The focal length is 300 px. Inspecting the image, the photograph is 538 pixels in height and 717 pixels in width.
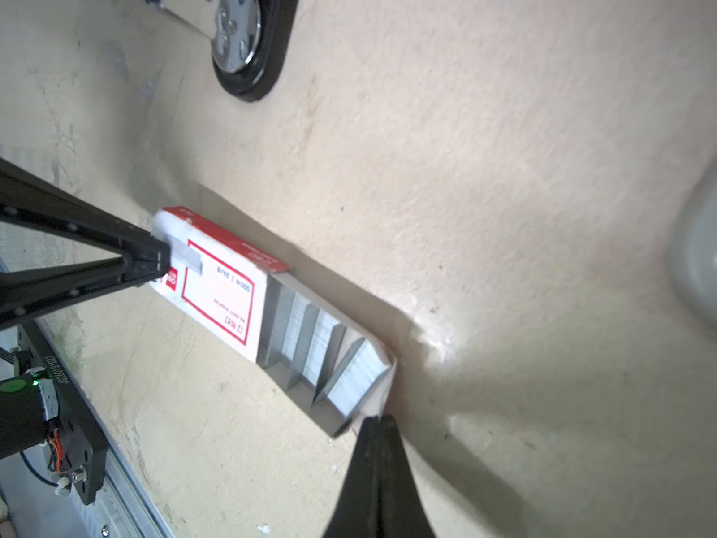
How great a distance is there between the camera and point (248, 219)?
0.449 feet

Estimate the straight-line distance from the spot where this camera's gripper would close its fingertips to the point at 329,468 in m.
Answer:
0.04

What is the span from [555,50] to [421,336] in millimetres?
79

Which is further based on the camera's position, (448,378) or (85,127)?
(85,127)

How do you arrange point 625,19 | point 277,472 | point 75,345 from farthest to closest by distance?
point 75,345 > point 277,472 > point 625,19

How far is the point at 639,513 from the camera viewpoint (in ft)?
0.23

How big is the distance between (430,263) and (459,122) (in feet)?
0.13

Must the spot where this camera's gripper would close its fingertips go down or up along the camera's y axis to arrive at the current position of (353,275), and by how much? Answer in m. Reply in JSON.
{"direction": "up", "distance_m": 0.047}

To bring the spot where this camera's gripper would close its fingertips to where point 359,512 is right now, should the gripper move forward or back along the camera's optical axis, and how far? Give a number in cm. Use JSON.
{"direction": "back", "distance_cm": 3.4}

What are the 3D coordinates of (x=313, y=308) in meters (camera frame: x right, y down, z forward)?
(-0.016, 0.013, 0.109)

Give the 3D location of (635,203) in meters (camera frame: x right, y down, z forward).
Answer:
(0.062, -0.014, 0.063)

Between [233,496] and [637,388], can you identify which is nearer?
[637,388]

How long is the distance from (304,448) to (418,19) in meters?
0.15

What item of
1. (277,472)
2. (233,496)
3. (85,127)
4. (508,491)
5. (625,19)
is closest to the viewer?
(625,19)

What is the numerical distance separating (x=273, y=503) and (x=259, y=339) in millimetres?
84

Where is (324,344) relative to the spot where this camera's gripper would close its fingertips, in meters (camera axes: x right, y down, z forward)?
(-0.017, -0.024, 0.014)

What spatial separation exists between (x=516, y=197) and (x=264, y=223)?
98 mm

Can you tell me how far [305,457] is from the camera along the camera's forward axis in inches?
5.19

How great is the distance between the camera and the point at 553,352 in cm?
7.5

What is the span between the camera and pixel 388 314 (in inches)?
4.00

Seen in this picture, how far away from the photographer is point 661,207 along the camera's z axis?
0.06 meters

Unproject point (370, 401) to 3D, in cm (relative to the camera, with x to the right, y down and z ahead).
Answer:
(0.4, 4.2, 10.3)

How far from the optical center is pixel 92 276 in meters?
0.13

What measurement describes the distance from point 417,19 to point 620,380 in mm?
105

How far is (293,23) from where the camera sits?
112 mm

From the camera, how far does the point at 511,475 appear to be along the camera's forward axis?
0.08 metres

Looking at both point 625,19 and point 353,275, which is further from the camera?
point 353,275
